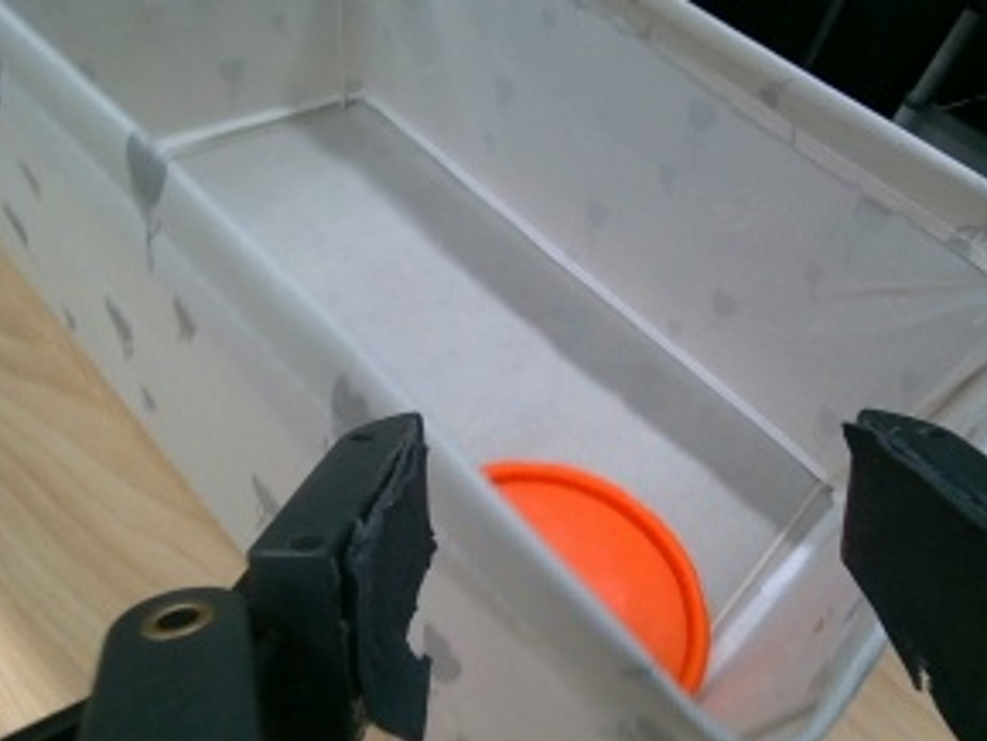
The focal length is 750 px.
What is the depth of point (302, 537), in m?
0.070
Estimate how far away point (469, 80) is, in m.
0.484
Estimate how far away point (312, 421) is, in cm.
18.9
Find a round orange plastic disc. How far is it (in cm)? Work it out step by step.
Pixel: (606, 565)
Edges: (539, 463), (709, 645)
Span in the image = sqrt((709 - 539)^2 + (645 - 463)^2) = 249 px
Actual span: about 11.8 cm
Distance = focal length * actual span / span in the image = 750 * 11.8 / 249 = 35.5 cm
